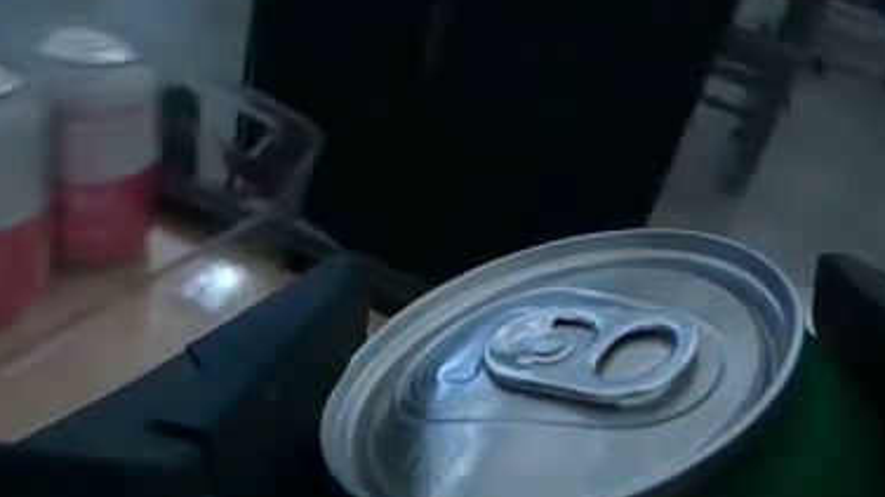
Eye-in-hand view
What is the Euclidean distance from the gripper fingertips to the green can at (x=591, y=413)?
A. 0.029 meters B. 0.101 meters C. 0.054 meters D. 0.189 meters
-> A. 0.029 meters
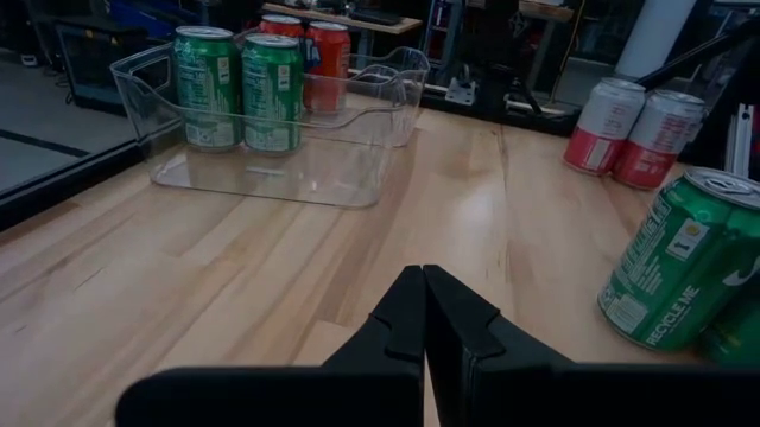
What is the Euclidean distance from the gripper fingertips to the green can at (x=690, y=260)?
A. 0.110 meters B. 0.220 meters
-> B. 0.220 meters
